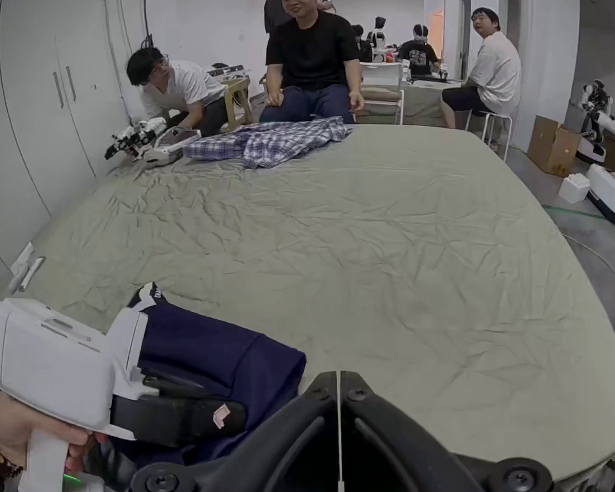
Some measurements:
Question: I need the depth offset of the spot at column 413, row 84 relative to the spot at column 332, row 55, please. Answer in metres.
Answer: About 0.978m.

Question: I need the depth offset of the spot at column 188, row 283 relative to the spot at column 562, row 335, please. Answer in metres.
Answer: About 0.196m.

Question: I need the depth offset of the spot at column 437, row 244 relative to the spot at column 405, row 364, please. Answer in metres.
Answer: About 0.141m.

Question: For the log: distance between the spot at column 332, row 55 and the spot at column 562, row 335 (metres)?
Answer: About 1.474m.

Question: What's the 3D distance the spot at column 413, row 84 to the spot at column 188, row 283 (metres)?
Answer: About 2.677m.

Question: i need the depth for the spot at column 451, row 121
Answer in metres.
Answer: About 1.756m.

